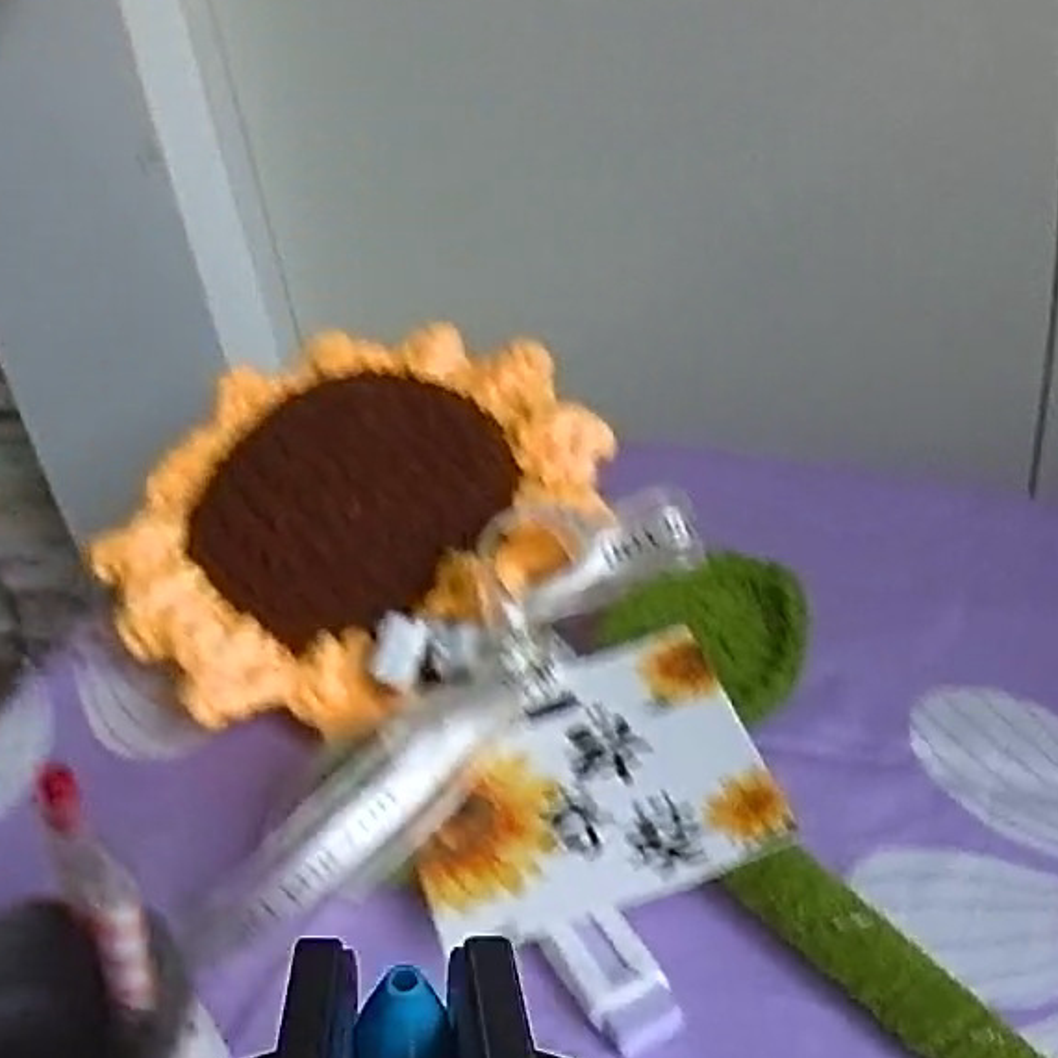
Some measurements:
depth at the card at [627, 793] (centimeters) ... 34.1
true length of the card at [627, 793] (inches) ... 4.3
